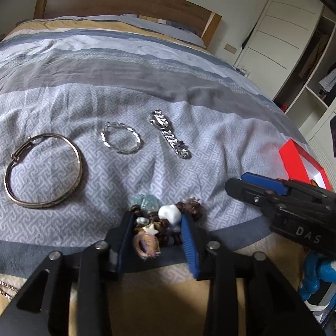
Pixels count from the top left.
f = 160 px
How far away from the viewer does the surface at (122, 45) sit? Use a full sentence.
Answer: The camera sees the surface at (122, 45) at a depth of 0.385 metres.
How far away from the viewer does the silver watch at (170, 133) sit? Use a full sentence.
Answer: The camera sees the silver watch at (170, 133) at a depth of 0.170 metres.
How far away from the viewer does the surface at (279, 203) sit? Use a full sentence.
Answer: The camera sees the surface at (279, 203) at a depth of 0.091 metres.
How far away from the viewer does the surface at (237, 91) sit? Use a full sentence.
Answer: The camera sees the surface at (237, 91) at a depth of 0.389 metres.
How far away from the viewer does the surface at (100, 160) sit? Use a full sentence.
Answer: The camera sees the surface at (100, 160) at a depth of 0.117 metres.
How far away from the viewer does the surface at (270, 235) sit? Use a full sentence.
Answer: The camera sees the surface at (270, 235) at a depth of 0.130 metres.
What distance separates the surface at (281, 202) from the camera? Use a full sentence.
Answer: Measured from the camera, the surface at (281, 202) is 0.093 metres away.
